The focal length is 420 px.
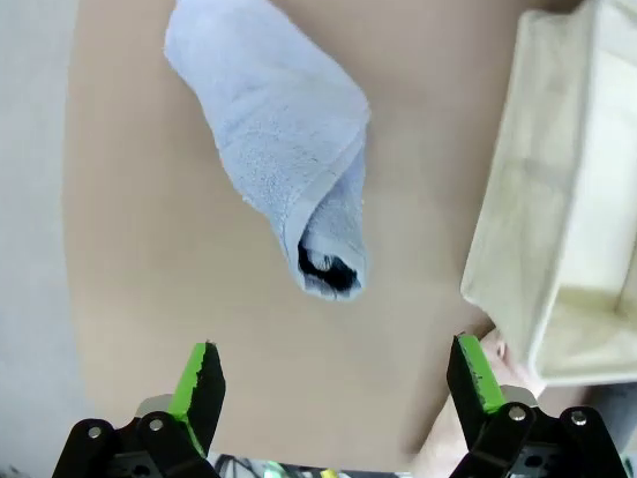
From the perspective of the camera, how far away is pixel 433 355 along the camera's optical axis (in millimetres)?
413

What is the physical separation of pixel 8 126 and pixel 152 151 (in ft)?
4.198

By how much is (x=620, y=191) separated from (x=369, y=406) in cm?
35.5

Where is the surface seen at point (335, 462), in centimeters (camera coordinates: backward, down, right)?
(-47.3, 28.0, 2.0)

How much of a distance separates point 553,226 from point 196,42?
267 mm

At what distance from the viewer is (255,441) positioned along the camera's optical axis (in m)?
0.458

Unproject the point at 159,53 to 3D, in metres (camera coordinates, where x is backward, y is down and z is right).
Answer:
(-0.309, -0.154, -0.133)

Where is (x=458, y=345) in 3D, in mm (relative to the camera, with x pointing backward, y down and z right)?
(-129, 35, 46)

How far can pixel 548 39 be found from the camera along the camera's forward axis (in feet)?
0.896

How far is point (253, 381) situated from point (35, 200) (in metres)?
1.273

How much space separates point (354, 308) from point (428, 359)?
10.3 cm

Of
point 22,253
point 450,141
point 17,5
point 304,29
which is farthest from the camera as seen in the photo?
point 22,253

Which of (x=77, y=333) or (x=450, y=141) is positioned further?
(x=77, y=333)

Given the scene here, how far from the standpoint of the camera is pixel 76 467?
76 millimetres

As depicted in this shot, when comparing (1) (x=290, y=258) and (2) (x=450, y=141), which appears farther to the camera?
(2) (x=450, y=141)

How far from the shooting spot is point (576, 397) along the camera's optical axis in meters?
0.446

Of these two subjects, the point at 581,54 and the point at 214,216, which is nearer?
the point at 581,54

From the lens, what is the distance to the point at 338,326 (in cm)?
39.8

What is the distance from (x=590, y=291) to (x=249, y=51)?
403 mm

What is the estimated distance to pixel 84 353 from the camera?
1.361 ft

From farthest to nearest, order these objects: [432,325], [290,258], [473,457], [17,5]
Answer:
1. [17,5]
2. [432,325]
3. [290,258]
4. [473,457]

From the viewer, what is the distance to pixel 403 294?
0.387 meters

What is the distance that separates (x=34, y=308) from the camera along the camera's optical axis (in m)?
1.401
